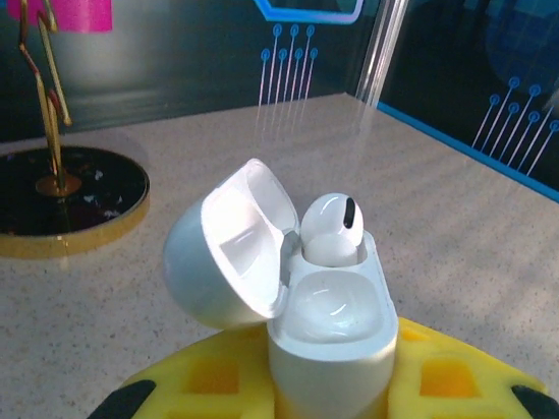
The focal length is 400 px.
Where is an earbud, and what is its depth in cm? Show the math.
Location: (331, 232)
Edges: (300, 230), (362, 230)
Span in the image = 362 − 300 = 62 px
Physical span ≈ 1.4 cm
Distance from the camera = focal length × physical span / span in the image = 400 × 1.4 / 62 = 9.0 cm
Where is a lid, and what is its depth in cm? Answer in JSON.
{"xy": [249, 219], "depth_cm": 7.4}
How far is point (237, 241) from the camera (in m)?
0.065
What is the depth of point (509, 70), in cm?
66.7
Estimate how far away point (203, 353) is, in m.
0.068
